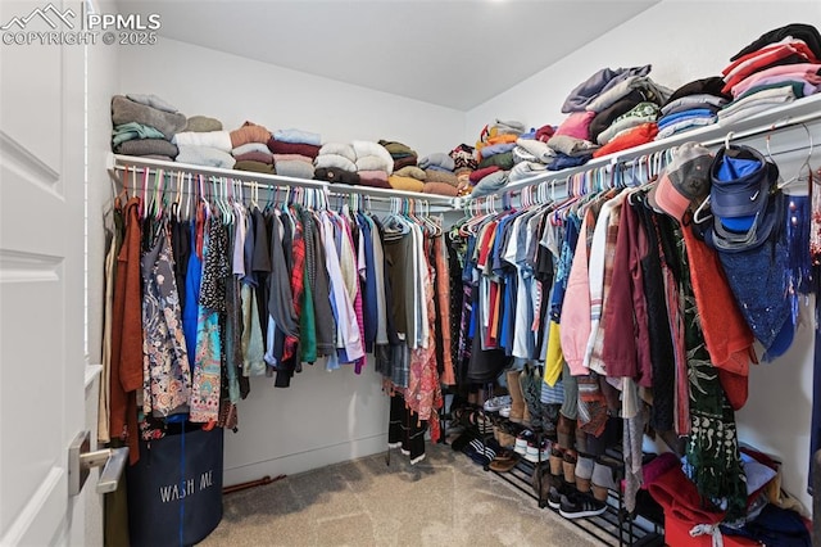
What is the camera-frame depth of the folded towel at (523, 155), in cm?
223.4
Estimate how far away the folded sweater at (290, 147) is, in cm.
227.3
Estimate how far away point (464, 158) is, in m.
2.871
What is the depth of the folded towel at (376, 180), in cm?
244.3
